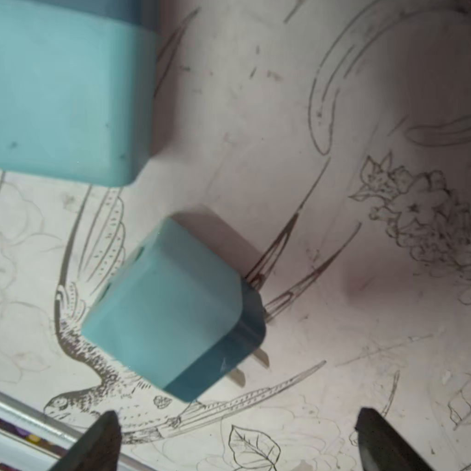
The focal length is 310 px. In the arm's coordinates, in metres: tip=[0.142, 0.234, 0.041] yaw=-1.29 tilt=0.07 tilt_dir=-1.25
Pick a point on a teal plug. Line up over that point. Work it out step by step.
Teal plug: at (174, 318)
Spot straight below the gripper: (235, 338)
Offset right in the picture ≈ -0.020 m
Offset up in the picture ≈ 0.032 m
Picture right, in the arm's axes = (cos(yaw), sin(yaw)) = (cos(-1.29), sin(-1.29)) = (0.277, -0.961)
Picture up, in the arm's axes = (-sin(yaw), cos(yaw)) = (0.961, 0.277)
Move = offset right × picture right + offset up × picture up = -0.020 × (0.277, -0.961) + 0.032 × (0.961, 0.277) = (0.025, 0.028) m
Goal = tip + move = (0.142, 0.234) + (0.025, 0.028) = (0.167, 0.262) m
Length of the move = √(0.025² + 0.028²) = 0.038 m
Already lined up (within 0.02 m)? 0.038 ≥ 0.02, so no
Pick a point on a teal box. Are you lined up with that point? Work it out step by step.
Teal box: at (42, 53)
Spot straight below the gripper: (235, 338)
Offset right in the picture ≈ -0.039 m
Offset up in the picture ≈ 0.092 m
Picture right, in the arm's axes = (cos(yaw), sin(yaw)) = (cos(-1.29), sin(-1.29)) = (0.277, -0.961)
Picture up, in the arm's axes = (-sin(yaw), cos(yaw)) = (0.961, 0.277)
Move = offset right × picture right + offset up × picture up = -0.039 × (0.277, -0.961) + 0.092 × (0.961, 0.277) = (0.078, 0.063) m
Goal = tip + move = (0.142, 0.234) + (0.078, 0.063) = (0.220, 0.297) m
Length of the move = √(0.078² + 0.063²) = 0.100 m
Lined up (within 0.02 m)? 0.100 ≥ 0.02, so no
